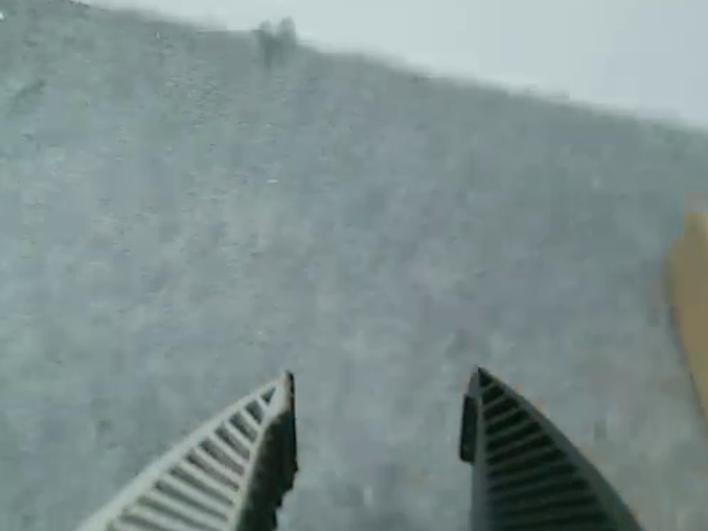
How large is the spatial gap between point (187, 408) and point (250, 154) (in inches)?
6.27

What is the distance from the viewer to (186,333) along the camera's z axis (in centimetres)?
25.2

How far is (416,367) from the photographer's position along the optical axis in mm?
254

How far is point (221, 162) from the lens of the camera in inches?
13.24

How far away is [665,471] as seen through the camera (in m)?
0.233

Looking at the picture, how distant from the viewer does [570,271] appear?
30.9 centimetres

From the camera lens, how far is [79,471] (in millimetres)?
207

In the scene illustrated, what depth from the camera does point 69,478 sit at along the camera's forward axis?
205 millimetres

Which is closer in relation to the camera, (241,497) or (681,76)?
(241,497)

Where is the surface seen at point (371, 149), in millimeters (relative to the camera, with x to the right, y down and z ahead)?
(10, -65, 363)

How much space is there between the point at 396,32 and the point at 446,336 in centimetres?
26.3

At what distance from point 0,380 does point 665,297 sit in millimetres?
282

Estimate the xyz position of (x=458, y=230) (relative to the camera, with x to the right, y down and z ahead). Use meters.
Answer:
(0.053, -0.017, 0.321)

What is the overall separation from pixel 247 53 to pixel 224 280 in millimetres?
204

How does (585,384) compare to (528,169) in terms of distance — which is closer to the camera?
(585,384)

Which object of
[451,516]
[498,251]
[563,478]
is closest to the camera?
[563,478]

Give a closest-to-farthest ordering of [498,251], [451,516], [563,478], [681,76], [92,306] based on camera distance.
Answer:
1. [563,478]
2. [451,516]
3. [92,306]
4. [498,251]
5. [681,76]

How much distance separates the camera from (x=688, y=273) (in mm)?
283

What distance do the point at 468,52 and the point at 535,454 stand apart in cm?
39.3

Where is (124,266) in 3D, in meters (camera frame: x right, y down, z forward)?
(-0.097, 0.000, 0.274)

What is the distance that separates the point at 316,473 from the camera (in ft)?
0.708

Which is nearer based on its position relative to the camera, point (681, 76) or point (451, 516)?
point (451, 516)

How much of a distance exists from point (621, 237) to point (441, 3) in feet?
0.661
